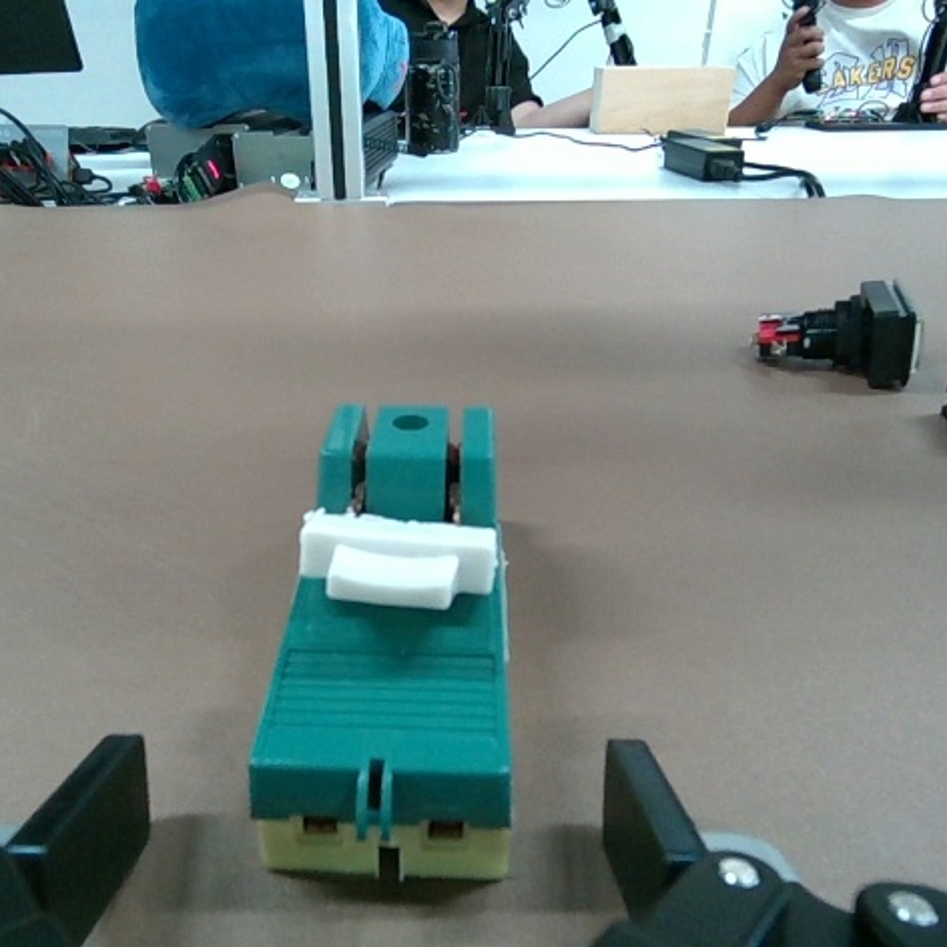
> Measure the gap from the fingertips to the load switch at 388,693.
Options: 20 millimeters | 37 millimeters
37 millimeters
